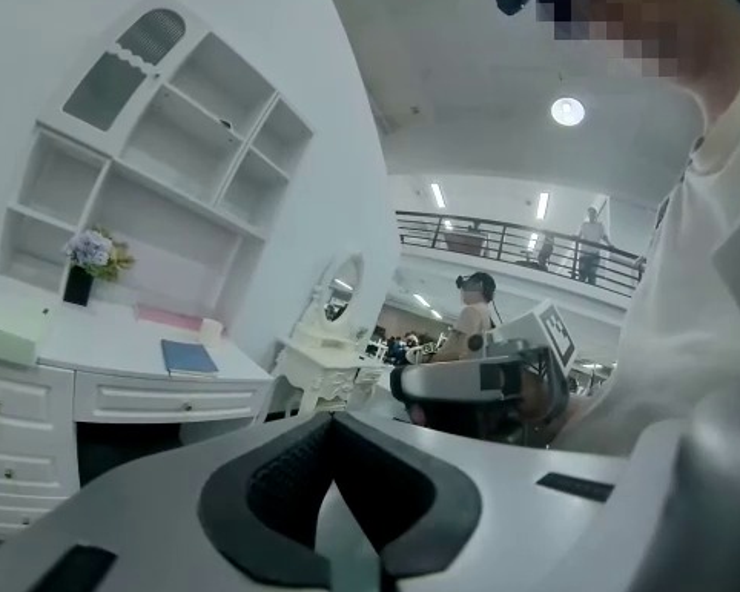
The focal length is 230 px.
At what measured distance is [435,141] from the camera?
4499 millimetres

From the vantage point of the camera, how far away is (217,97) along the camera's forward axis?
74.5cm

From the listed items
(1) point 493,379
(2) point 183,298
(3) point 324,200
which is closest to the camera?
(1) point 493,379

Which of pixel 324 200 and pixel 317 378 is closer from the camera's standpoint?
pixel 317 378

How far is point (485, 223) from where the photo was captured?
435.0 cm

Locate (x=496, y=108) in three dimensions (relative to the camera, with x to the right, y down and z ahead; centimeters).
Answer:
(259.1, -361.1, 361.3)

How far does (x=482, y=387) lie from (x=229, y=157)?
3.709 ft

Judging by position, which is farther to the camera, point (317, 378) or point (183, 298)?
point (317, 378)

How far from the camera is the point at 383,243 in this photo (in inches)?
94.13

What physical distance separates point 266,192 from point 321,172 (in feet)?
1.688

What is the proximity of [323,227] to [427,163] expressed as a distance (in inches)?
165.55

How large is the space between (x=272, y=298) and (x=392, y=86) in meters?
4.870

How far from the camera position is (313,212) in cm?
148.1

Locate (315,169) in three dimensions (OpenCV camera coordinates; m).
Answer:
(-0.339, -0.841, 1.388)

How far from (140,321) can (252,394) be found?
52.3 centimetres

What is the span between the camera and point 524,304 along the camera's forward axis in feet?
12.045

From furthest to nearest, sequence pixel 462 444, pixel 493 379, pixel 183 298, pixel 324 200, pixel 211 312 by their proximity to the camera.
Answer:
pixel 324 200, pixel 211 312, pixel 183 298, pixel 493 379, pixel 462 444

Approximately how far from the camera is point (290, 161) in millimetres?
1057

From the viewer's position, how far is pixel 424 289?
18.121 ft

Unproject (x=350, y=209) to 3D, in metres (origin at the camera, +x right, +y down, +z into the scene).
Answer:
(-0.144, -0.704, 1.808)

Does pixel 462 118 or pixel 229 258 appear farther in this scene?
pixel 462 118

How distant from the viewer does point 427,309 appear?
5.681m

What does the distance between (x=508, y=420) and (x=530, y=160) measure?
5.390m
